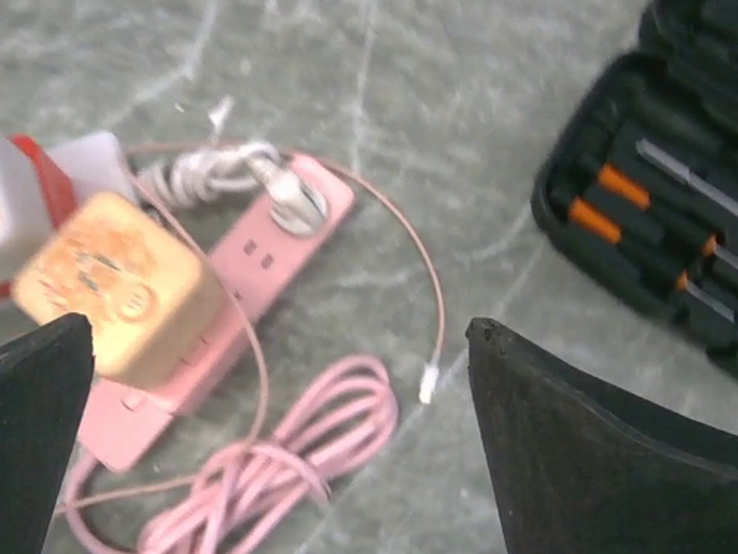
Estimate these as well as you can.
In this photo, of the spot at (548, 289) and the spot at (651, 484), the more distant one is the spot at (548, 289).
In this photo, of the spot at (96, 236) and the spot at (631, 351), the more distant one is the spot at (631, 351).
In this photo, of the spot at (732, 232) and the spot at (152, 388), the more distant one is the spot at (732, 232).
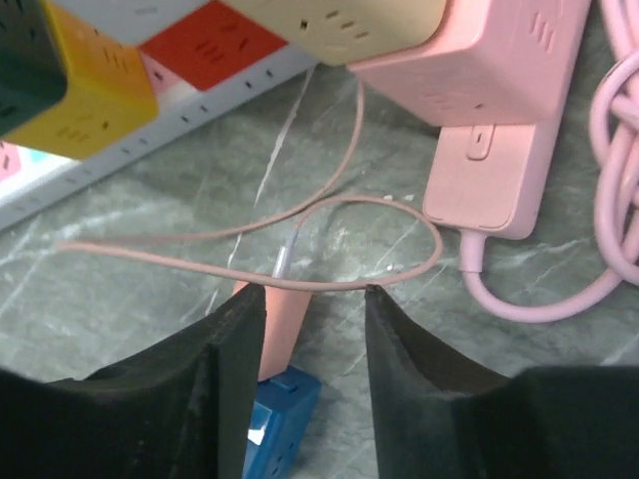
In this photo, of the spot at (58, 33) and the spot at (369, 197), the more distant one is the spot at (369, 197).
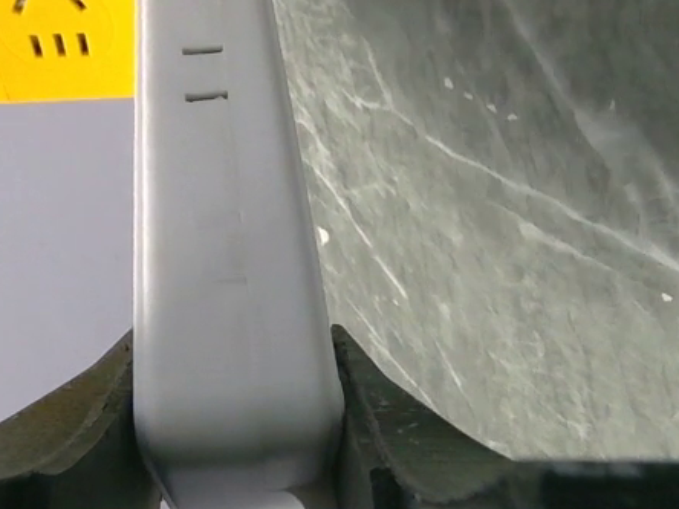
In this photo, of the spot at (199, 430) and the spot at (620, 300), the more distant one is the spot at (620, 300).
